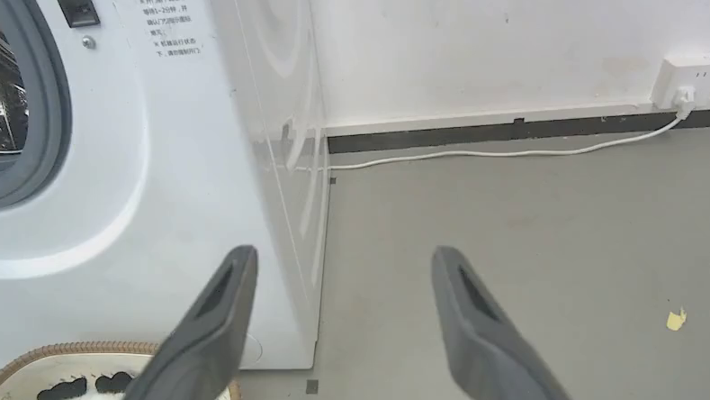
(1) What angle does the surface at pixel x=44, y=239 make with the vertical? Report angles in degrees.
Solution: 8°
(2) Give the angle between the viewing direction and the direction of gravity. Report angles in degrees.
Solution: 50°
